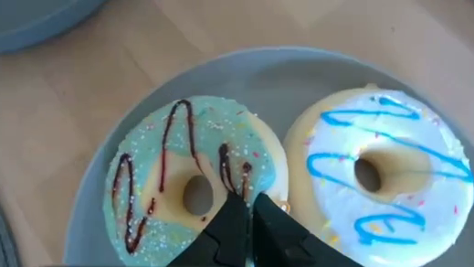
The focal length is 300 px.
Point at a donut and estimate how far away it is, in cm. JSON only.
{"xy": [392, 224], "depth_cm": 11.6}
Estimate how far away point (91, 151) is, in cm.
15.6
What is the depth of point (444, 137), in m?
0.129
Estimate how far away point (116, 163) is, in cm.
12.6
